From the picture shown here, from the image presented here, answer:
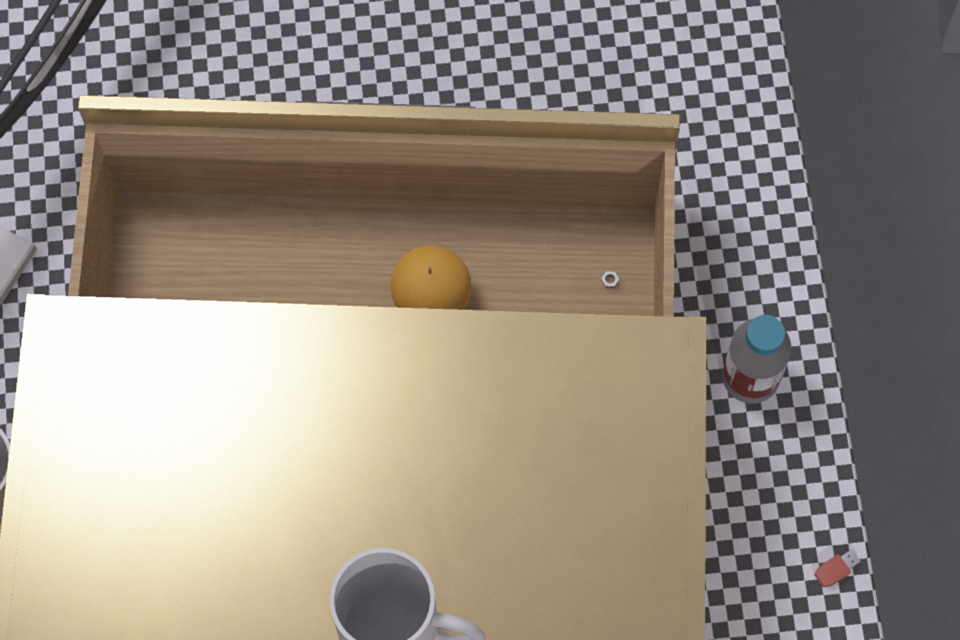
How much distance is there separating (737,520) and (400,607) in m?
0.346

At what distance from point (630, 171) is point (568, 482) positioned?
0.310 metres

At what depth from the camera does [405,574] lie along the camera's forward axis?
5.239 feet

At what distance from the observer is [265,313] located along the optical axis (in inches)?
67.93

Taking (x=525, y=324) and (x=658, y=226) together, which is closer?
(x=525, y=324)

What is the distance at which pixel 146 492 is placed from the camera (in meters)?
1.678

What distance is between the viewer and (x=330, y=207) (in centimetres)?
193.3

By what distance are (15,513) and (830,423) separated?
2.216 feet

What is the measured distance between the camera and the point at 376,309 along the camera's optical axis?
172.6 centimetres

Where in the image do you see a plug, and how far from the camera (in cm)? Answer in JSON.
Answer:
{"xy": [836, 569], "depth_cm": 182.9}

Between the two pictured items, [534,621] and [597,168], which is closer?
[534,621]

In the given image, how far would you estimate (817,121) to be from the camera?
2843 mm

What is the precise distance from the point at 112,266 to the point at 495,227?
0.329 metres

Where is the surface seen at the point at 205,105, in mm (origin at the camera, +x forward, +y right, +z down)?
(1802, -220, -172)

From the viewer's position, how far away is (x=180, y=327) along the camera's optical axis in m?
1.722

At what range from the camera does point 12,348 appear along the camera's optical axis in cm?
190.7

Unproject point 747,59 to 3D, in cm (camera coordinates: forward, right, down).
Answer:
(199.6, 23.8, -23.2)

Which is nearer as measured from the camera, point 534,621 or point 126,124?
point 534,621
